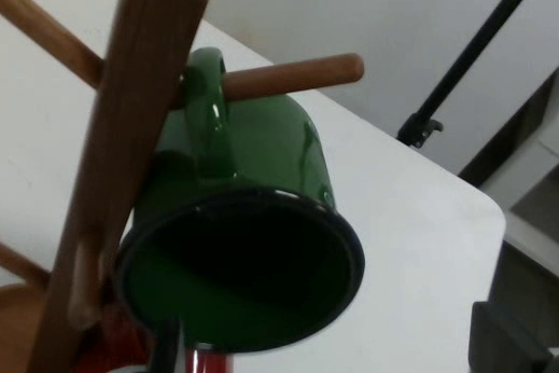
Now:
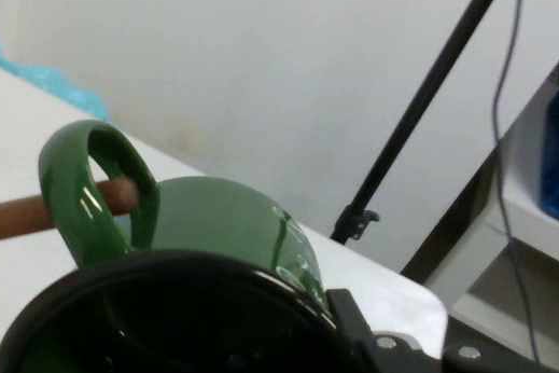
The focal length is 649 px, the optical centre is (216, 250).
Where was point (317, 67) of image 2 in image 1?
out of view
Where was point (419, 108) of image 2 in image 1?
[499, 21]
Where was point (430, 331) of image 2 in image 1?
[489, 236]
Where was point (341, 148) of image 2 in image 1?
[407, 56]
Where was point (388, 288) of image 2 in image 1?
[453, 193]
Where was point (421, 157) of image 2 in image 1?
[486, 72]
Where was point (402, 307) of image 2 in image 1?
[465, 211]
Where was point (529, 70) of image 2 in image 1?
out of view
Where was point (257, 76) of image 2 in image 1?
out of view
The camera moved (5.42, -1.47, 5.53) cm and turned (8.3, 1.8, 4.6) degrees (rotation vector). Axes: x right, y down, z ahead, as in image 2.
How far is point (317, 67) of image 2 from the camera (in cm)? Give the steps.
Same point in image 1: out of view, so can't triangulate
Estimated depth ≈ 100.0 cm
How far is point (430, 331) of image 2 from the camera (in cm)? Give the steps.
Same point in image 1: (489, 236)
Lens distortion: small
Corrected for the turn = (489, 236) rotated by (-8.3, -1.8, -4.6) degrees = (468, 309)
Disparity in x = 468 - 430 = 38 px
Pixels from centre = 468 - 216 = 252 px
Depth = (focal length × move right - pixels from centre × move ahead) / disparity = (649 × 5.42 - 252 × 5.53) / 38 = (3517.58 - 1393.56) / 38 = 2124.02 / 38 = 55.9 cm
